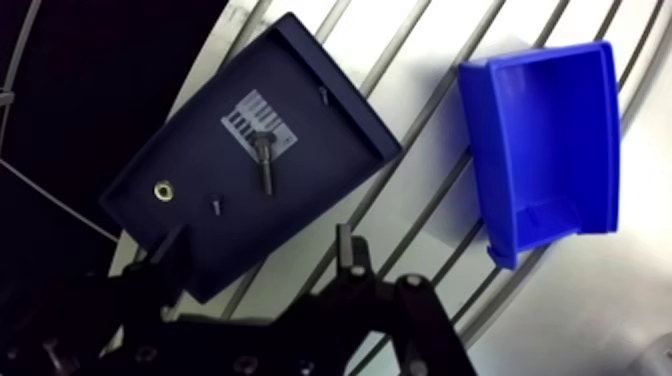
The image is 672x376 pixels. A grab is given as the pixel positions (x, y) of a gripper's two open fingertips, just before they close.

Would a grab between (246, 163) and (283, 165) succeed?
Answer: Yes

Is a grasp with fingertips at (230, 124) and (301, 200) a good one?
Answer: No

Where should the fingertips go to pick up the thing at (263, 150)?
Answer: [[241, 162], [287, 164]]

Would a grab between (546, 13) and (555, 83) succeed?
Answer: Yes

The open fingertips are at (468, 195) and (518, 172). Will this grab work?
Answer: Yes

